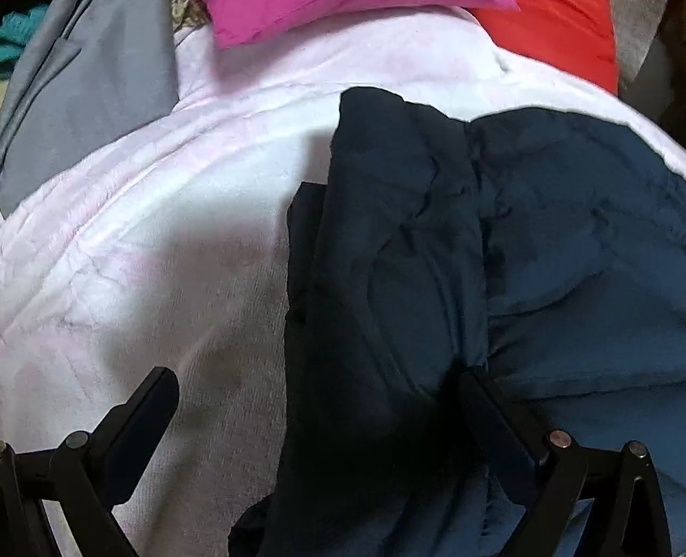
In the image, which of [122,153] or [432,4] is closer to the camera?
[122,153]

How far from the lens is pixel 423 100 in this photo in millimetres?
299

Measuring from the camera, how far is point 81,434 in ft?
0.19

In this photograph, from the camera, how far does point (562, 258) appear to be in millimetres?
121

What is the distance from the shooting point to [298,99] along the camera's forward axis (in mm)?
277

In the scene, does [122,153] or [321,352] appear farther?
[122,153]

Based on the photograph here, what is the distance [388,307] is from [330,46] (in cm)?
35.1

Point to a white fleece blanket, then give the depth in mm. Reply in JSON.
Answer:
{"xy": [128, 283], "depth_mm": 179}

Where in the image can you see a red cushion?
[550, 0]

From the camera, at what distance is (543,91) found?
1.116 feet

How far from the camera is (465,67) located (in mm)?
331

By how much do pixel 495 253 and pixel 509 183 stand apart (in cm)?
4.5

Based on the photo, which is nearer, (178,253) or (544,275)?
(544,275)

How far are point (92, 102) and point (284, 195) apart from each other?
275 mm

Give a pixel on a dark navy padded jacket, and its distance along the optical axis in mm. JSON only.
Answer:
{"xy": [556, 251], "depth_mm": 124}

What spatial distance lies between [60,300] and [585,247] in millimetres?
326

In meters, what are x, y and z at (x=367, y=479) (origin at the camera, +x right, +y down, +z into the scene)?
(0.009, 0.064, 0.090)

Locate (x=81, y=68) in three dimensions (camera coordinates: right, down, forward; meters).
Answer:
(-0.300, -0.250, 0.229)

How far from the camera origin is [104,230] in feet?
0.66

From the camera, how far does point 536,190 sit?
140mm
